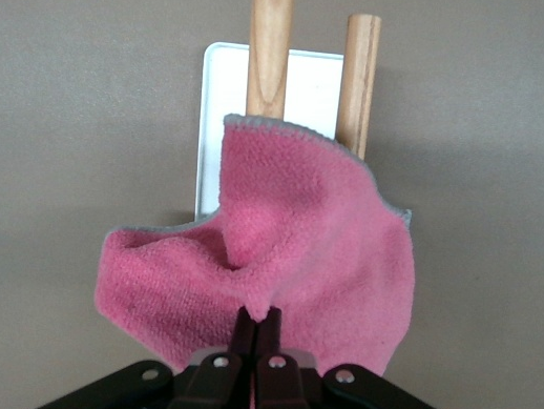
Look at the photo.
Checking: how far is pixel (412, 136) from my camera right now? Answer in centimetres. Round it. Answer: 29
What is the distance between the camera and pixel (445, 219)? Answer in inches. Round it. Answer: 12
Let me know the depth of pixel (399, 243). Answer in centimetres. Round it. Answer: 21
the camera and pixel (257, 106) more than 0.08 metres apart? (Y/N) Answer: Y
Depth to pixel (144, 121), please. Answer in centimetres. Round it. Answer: 28
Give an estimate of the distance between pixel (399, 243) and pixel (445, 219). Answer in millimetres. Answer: 115
